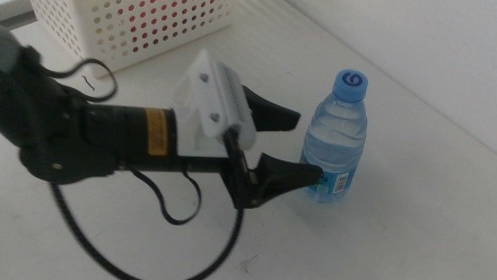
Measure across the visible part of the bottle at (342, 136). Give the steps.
True size ≈ 5.8 cm
Opposite edges: (308, 128), (364, 142)
Apparent size = √((364 - 308)² + (142 - 128)²) = 58 px
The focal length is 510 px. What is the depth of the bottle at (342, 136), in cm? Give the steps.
Depth = focal length × true size / apparent size = 510 × 5.8 / 58 = 51.0 cm
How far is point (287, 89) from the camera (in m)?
0.708
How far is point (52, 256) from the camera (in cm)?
51.1
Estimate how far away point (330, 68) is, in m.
0.748
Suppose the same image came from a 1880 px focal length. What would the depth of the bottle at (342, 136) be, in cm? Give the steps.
Depth = focal length × true size / apparent size = 1880 × 5.8 / 58 = 188.0 cm
